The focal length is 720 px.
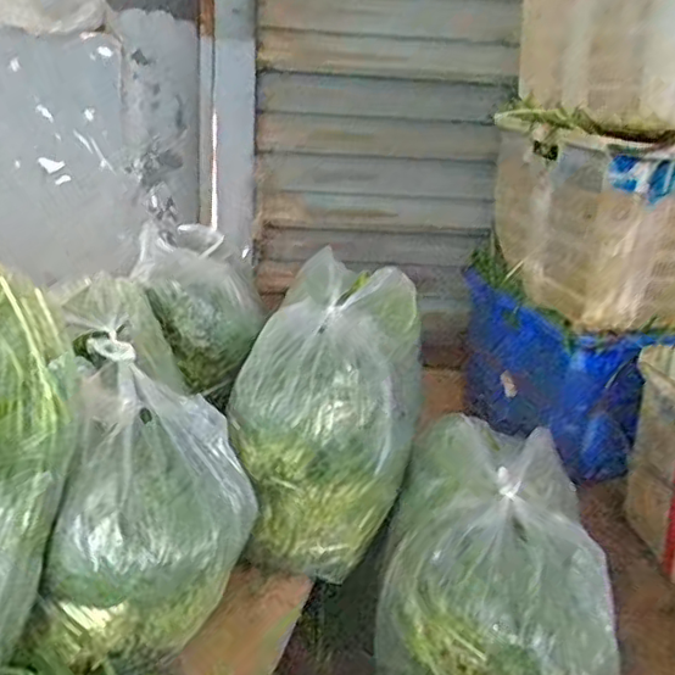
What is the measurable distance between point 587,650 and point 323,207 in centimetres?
127.6

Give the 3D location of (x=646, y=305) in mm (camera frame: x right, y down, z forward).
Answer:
(559, -58, 1303)

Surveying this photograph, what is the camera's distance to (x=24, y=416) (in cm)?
73.9

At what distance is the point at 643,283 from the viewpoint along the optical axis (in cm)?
129.8

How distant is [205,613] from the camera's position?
2.617 feet

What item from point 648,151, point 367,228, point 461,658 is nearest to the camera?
point 461,658

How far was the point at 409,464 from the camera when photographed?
3.579 ft

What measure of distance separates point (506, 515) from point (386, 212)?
106.8 centimetres

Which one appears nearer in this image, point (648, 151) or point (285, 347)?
point (285, 347)

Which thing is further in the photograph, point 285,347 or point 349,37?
point 349,37

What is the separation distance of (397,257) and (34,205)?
0.880 meters

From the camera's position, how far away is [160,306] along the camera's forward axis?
44.27 inches

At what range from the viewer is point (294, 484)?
910 millimetres

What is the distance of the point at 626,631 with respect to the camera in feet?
3.600

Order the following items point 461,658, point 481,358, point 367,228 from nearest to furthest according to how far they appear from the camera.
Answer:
point 461,658, point 481,358, point 367,228

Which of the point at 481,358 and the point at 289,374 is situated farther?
the point at 481,358

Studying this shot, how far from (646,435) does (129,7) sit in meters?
1.277

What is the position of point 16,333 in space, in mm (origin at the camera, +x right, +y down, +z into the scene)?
(-337, -4, 756)

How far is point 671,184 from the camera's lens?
3.817ft

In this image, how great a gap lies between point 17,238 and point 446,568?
130.5cm

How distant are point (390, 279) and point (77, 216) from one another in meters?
0.841

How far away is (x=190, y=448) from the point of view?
84.2 cm

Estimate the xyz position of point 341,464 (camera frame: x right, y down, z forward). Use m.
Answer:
(0.005, 0.160, 0.903)
